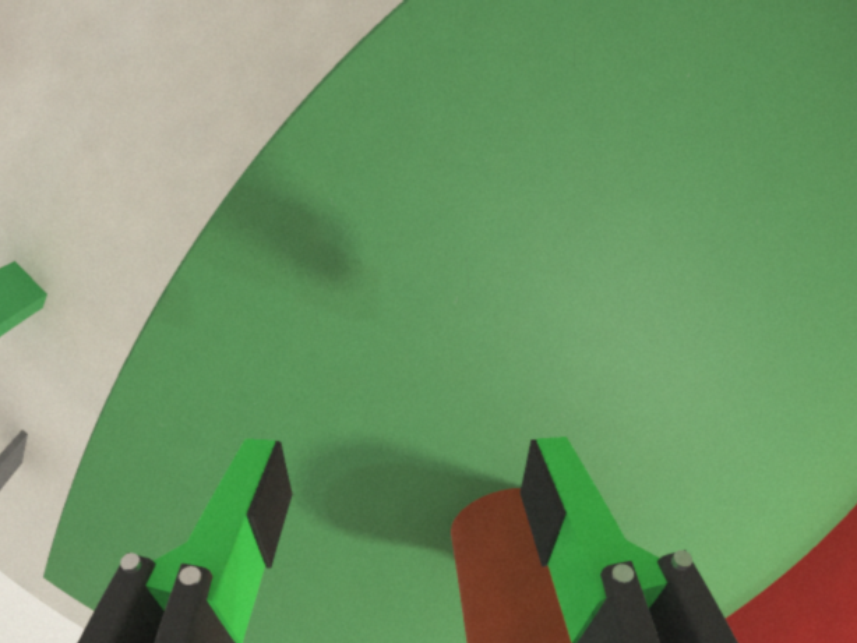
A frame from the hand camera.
[request] Follow the gripper's pointing line: does it get within 5 centimeters of the point at (483, 183)? Return a boolean.
[reply] false
[request] up or down, gripper frame, gripper line to the mug, how far
[reply] Nudge it 9.7 centimeters down.
[request] Would a 19 centimeters advance of the TCP along its approach vector fall short of the point at (560, 394)? Return a boolean.
[reply] false
